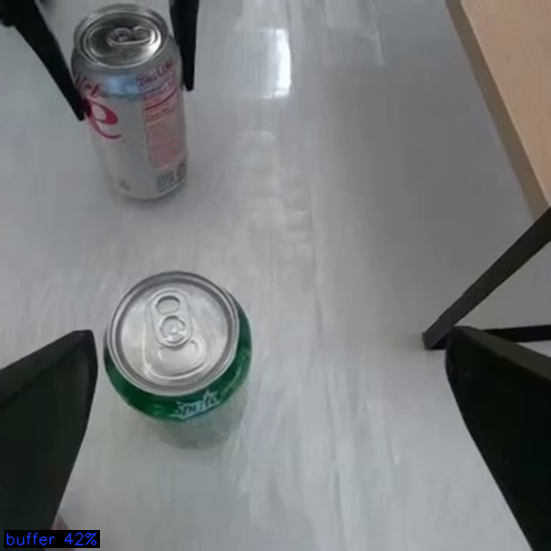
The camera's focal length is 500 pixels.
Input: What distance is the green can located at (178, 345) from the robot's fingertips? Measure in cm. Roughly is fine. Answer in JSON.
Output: {"estimate_cm": 10}
